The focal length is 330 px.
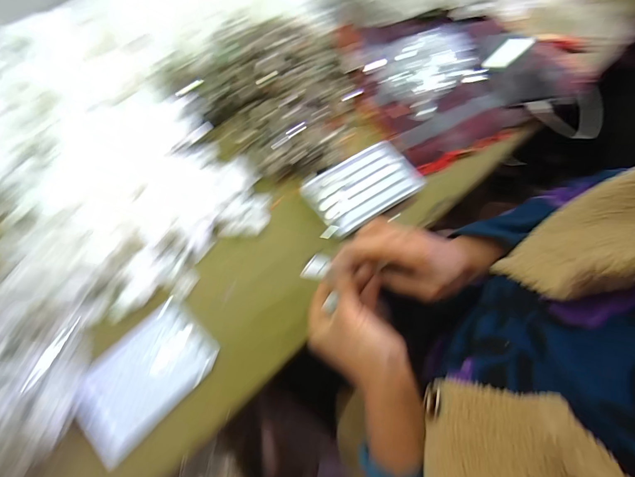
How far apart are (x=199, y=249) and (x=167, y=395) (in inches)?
6.63

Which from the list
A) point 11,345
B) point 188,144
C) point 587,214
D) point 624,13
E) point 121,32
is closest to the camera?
point 587,214

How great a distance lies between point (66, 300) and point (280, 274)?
0.242m

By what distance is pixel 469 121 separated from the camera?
48.9 centimetres

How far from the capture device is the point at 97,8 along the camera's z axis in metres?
0.529

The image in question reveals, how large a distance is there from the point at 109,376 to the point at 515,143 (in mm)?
612

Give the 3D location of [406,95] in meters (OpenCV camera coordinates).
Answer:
(0.142, -0.227, 0.526)

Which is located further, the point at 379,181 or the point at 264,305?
the point at 379,181

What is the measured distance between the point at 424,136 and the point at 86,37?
0.551 m

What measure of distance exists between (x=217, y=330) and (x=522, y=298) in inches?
12.31

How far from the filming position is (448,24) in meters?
0.583

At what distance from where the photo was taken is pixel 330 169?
46.2 cm

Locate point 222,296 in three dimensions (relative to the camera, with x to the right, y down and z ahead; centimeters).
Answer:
(-11.5, 7.0, 39.9)

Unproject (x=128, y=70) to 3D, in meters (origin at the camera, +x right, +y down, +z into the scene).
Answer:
(-0.310, -0.276, 0.543)

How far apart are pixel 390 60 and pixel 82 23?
19.45 inches

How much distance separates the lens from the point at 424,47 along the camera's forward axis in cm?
55.5

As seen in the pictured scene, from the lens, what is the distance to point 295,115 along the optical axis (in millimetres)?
470

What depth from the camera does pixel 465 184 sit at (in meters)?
0.462

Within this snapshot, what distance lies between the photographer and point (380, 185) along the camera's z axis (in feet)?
1.473

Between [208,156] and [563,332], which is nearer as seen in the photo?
[563,332]

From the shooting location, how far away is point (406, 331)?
16.23 inches

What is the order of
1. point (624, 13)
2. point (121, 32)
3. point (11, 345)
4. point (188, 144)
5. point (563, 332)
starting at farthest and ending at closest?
point (624, 13), point (121, 32), point (188, 144), point (11, 345), point (563, 332)
